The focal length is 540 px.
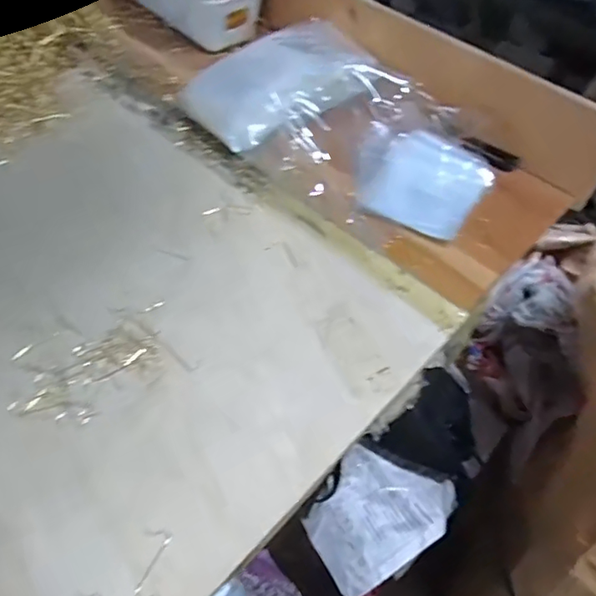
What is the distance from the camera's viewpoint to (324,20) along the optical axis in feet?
1.975

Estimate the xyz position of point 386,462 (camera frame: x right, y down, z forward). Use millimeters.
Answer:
(106, 196, 643)

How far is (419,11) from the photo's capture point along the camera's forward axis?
2.452 meters

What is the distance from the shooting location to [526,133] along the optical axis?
20.52 inches

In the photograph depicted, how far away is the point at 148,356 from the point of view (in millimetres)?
387

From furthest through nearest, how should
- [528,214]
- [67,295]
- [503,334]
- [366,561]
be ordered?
1. [503,334]
2. [366,561]
3. [528,214]
4. [67,295]

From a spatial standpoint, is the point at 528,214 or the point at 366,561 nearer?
the point at 528,214

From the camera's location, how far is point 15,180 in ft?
1.557

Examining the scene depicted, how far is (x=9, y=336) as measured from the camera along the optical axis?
0.388m

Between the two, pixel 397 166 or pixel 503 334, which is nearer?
pixel 397 166

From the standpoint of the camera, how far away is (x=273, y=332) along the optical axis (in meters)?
0.406

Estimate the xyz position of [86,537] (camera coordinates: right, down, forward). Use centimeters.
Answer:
(-12.3, 13.9, 31.2)

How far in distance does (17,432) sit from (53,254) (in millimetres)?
150

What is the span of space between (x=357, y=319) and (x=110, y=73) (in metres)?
0.408

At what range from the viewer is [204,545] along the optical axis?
319 mm

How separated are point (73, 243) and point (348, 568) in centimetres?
42.9

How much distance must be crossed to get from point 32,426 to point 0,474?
0.033 metres

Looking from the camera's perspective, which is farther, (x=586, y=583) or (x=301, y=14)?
(x=301, y=14)

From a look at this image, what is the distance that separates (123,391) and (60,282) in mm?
113

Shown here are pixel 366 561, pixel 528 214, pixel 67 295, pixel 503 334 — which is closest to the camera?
pixel 67 295

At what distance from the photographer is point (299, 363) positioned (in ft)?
1.287

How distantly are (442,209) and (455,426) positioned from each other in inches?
10.23

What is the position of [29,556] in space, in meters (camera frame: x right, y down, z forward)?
(-0.151, 0.146, 0.304)
